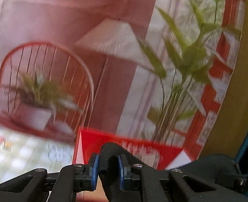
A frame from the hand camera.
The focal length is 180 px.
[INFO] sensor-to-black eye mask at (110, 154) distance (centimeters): 15
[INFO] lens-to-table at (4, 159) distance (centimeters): 38
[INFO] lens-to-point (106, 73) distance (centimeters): 61
